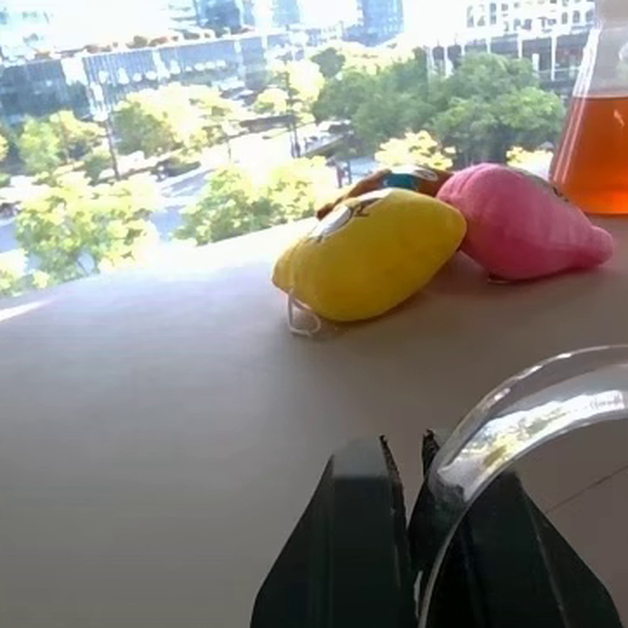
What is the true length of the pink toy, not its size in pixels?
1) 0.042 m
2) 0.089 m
2

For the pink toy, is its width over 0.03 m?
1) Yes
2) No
1

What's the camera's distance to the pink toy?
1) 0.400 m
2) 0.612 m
1

